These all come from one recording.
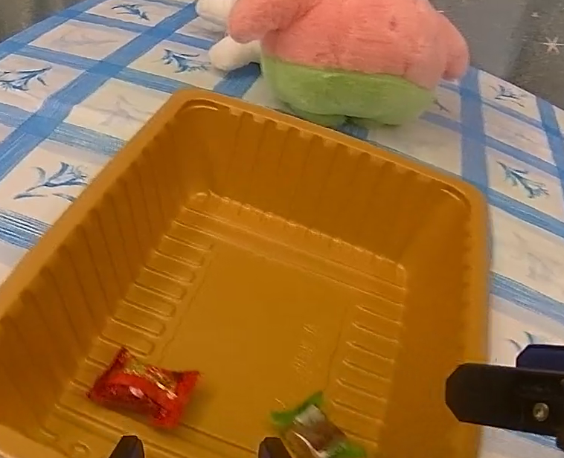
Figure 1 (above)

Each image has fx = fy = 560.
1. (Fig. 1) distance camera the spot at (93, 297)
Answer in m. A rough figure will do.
0.27 m
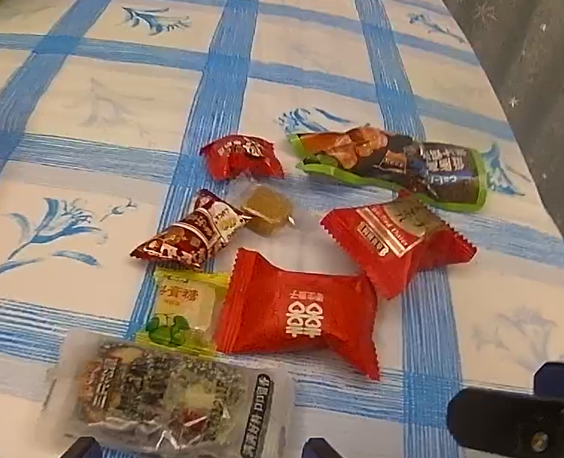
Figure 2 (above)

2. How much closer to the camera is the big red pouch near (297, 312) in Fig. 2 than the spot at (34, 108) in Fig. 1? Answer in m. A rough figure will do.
0.21 m
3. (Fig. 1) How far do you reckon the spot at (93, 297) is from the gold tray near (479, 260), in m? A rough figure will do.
0.21 m
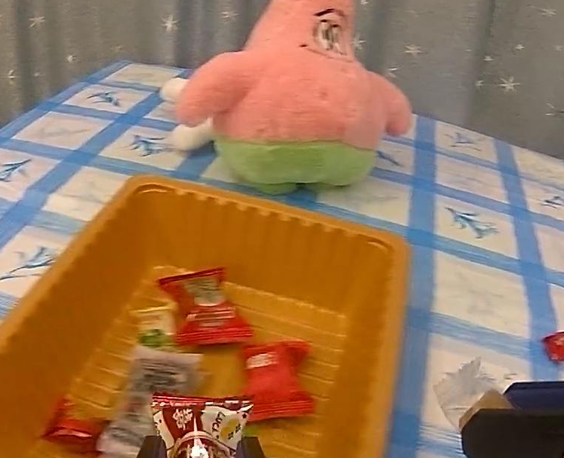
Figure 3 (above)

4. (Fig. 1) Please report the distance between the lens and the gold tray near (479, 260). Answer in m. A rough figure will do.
0.30 m
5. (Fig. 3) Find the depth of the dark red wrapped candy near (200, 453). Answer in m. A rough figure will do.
0.14 m
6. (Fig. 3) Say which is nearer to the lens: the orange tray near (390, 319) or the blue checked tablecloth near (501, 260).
The orange tray
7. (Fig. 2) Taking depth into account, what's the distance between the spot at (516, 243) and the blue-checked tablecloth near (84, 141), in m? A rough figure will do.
0.24 m
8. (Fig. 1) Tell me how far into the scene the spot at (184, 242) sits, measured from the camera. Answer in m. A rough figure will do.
0.34 m
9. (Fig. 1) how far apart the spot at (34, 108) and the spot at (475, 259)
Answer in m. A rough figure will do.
0.35 m
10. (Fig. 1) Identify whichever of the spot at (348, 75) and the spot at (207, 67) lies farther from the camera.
The spot at (207, 67)
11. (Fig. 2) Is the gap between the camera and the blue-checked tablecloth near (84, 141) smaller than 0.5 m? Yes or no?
Yes
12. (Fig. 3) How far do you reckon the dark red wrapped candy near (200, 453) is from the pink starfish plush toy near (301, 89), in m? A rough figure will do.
0.37 m
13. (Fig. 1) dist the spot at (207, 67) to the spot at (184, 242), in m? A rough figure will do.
0.25 m
